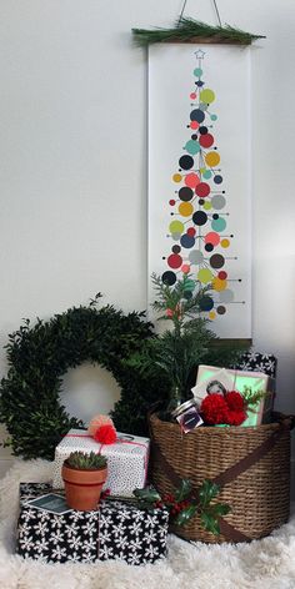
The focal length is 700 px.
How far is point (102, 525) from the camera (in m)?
1.806
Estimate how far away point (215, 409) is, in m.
1.971
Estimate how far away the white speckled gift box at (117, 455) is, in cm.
197.6
